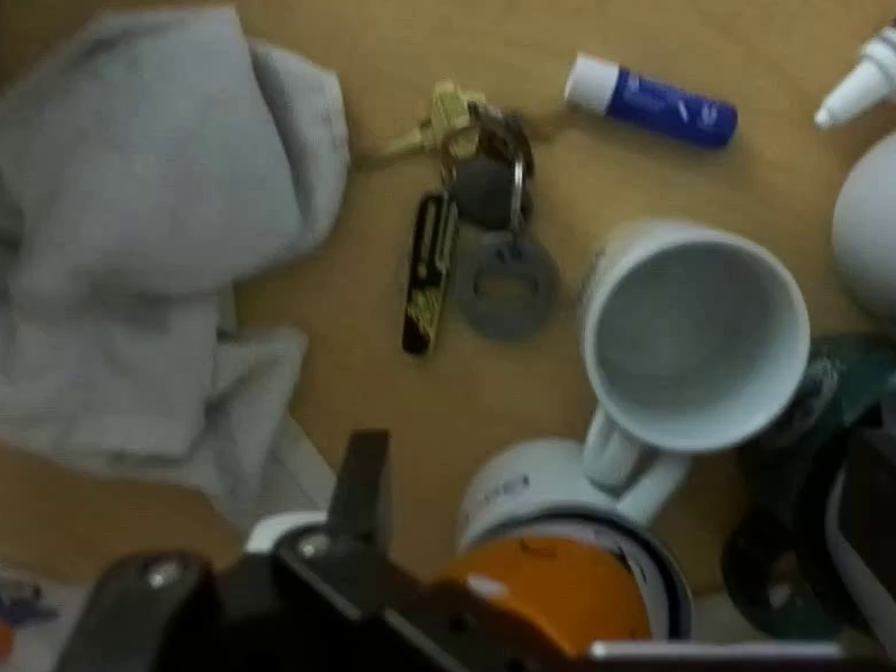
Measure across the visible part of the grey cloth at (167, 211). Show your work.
Real span: about 19.3 cm
Edges: (77, 468), (236, 17)
Apparent span = sqrt((236 - 77)^2 + (468 - 17)^2) = 478 px
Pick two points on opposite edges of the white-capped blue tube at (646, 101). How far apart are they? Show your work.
Real span: about 7.1 cm
Edges: (568, 77), (735, 129)
Apparent span = sqrt((735 - 568)^2 + (129 - 77)^2) = 175 px
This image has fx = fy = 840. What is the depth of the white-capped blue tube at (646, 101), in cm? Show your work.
Distance from the camera = focal length * real span / apparent span = 840 * 7.1 / 175 = 34.1 cm
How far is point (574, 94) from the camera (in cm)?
33.8
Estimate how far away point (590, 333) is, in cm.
29.2
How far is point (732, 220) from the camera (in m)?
0.365
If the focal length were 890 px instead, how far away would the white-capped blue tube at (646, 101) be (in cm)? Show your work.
Distance from the camera = focal length * real span / apparent span = 890 * 7.1 / 175 = 36.1 cm
